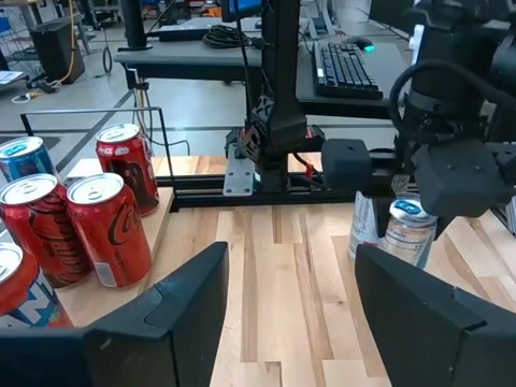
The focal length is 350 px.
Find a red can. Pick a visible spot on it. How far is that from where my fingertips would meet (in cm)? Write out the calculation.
Where the fingertips would meet: at (293, 257), depth ~ 11.0 cm
Red can: at (103, 211), depth ~ 33.4 cm
Forward = object depth - fingertip depth = 33.4 - 11.0 = 22.4 cm
Right of the fingertips ~ -16.1 cm
Down from the fingertips ~ -0.5 cm
Distance = sqrt(forward**2 + right**2 + down**2) = sqrt(22.4**2 + (-16.1)**2 + (-0.5)**2) = 27.6 cm
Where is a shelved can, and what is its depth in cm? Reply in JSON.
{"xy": [23, 157], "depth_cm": 39.0}
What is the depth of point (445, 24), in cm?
24.4
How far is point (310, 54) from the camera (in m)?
1.127
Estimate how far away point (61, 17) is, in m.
3.926
